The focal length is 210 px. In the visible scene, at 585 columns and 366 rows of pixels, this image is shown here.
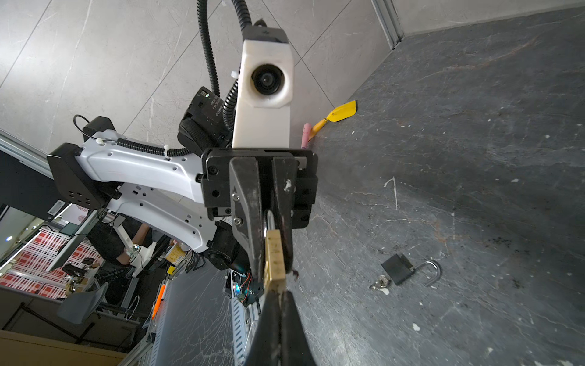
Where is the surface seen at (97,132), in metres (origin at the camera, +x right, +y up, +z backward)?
(-0.281, 0.074, -0.317)

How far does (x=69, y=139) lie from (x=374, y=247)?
32.79 inches

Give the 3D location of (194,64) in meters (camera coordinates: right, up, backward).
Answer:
(-0.246, 0.325, -0.596)

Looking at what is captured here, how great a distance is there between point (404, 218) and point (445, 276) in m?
0.093

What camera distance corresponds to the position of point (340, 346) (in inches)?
11.83

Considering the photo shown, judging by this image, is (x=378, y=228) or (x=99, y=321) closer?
(x=378, y=228)

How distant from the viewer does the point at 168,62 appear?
1.895 ft

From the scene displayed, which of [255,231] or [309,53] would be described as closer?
[255,231]

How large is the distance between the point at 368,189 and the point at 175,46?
24.23 inches

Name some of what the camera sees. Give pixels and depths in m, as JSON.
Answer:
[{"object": "black padlock", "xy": [396, 269], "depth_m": 0.294}]

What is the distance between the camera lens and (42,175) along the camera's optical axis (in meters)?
0.618

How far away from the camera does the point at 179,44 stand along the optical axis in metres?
0.568

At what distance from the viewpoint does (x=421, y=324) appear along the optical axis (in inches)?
9.94

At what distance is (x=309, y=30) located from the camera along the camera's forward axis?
0.637 m

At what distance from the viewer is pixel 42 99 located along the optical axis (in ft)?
1.770

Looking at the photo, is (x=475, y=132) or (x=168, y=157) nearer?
(x=168, y=157)

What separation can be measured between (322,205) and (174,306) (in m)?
0.620

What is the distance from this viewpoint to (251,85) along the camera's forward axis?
0.129 m
